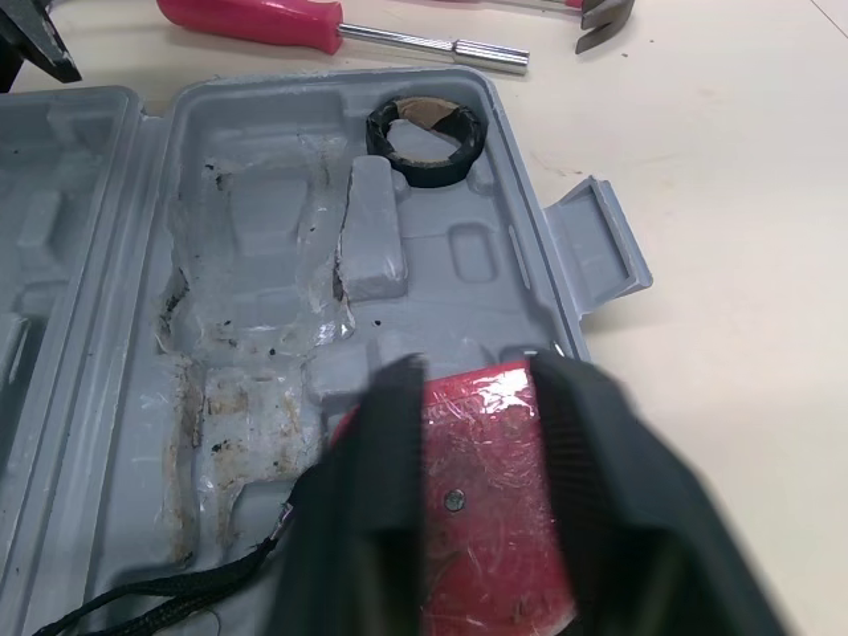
Query: Estimate the camera's range to the pink-handled screwdriver at 286,23. (in inches)
Result: Estimated at 9.7 inches.
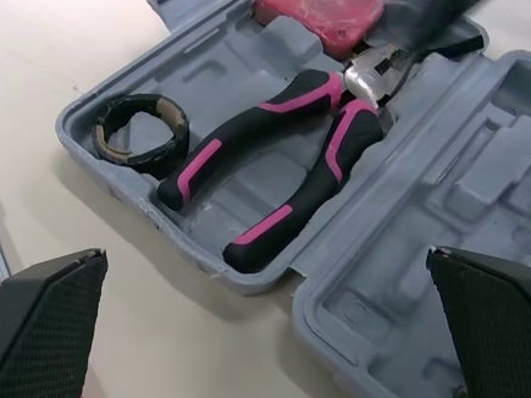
Query: Estimate the camera's range to the black tape roll. (in inches)
Result: Estimated at 8.2 inches.
